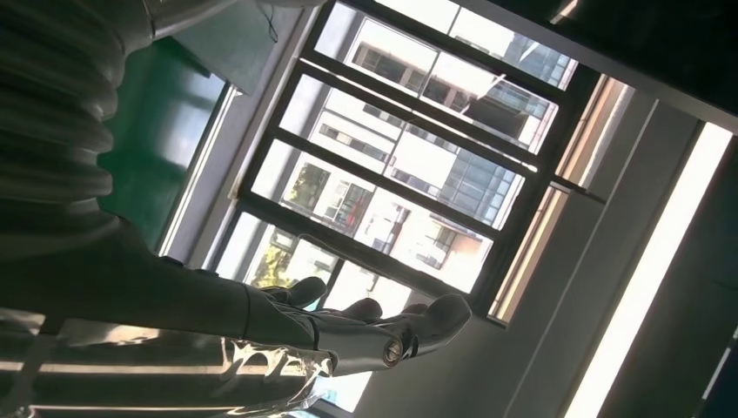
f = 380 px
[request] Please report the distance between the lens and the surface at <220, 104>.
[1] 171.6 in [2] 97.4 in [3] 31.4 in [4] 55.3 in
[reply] 3
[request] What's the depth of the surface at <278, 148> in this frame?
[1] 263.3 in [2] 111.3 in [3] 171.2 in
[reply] 2
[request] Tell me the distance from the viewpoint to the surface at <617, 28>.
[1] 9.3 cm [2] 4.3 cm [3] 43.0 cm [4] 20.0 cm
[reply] 3
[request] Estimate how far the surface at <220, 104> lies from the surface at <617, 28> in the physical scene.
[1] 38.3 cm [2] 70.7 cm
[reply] 2
